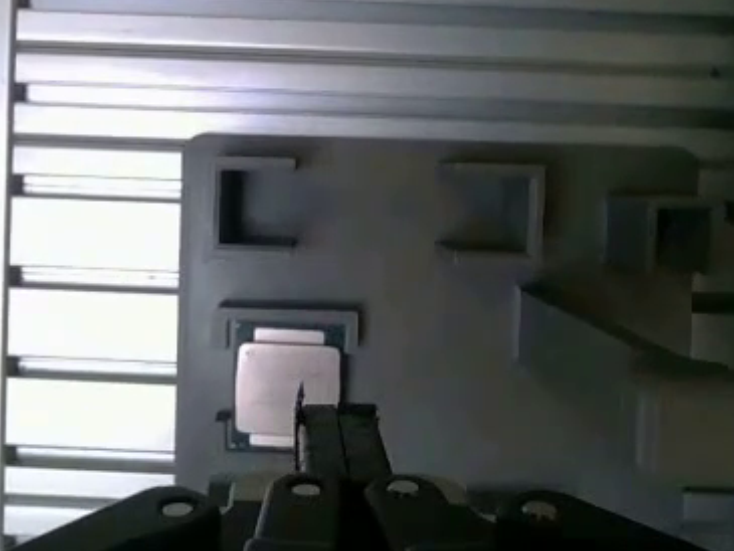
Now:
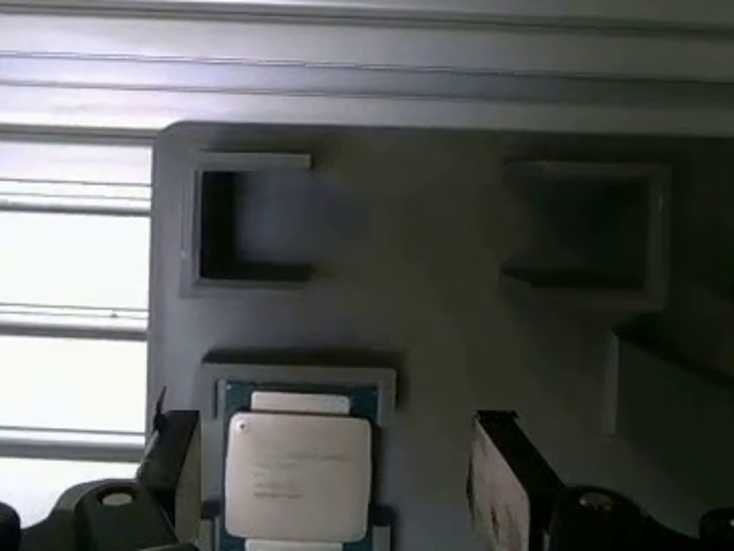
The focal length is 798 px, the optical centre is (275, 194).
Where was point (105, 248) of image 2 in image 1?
[147, 225]
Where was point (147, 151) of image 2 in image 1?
[178, 155]
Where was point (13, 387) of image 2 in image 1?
[78, 328]
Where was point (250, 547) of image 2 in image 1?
[253, 441]
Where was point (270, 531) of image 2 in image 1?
[268, 429]
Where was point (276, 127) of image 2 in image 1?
[273, 138]
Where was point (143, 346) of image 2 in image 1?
[175, 298]
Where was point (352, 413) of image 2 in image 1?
[327, 343]
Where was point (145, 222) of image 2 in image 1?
[177, 207]
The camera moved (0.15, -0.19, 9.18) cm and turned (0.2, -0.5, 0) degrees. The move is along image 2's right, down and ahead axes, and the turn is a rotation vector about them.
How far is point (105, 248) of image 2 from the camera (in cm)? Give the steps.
Match in image 1: (147, 225)
Lens distortion: small
Corrected for the turn = (147, 225) rotated by (-0.2, 0.5, 0) degrees = (154, 228)
Parallax in x = 154 − 105 = 49 px
Pixels from centre = 154 − 275 = -121 px
Depth = (focal length × move right − pixels from centre × move ahead) / parallax = (798 × 0.15 − (-121) × 9.18) / 49 = (119.7 − (-1110.78)) / 49 = 1230.48 / 49 = 25.1 cm
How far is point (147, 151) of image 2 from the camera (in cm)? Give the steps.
Match in image 1: (178, 155)
Lens distortion: small
Corrected for the turn = (178, 155) rotated by (-0.2, 0.5, 0) degrees = (185, 158)
Parallax in x = 185 − 147 = 38 px
Pixels from centre = 185 − 275 = -90 px
Depth = (focal length × move right − pixels from centre × move ahead) / parallax = (798 × 0.15 − (-90) × 9.18) / 38 = (119.7 − (-826.2)) / 38 = 945.9 / 38 = 24.9 cm
